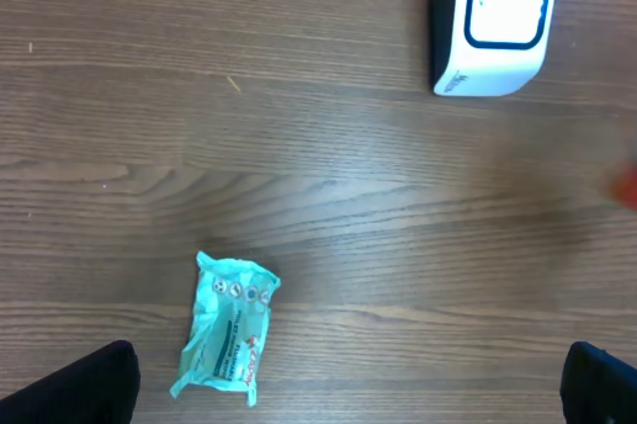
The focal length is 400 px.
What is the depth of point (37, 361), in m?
0.35
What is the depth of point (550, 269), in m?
0.42
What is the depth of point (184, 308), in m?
0.36
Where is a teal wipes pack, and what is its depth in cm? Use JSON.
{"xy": [237, 284], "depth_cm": 35.1}
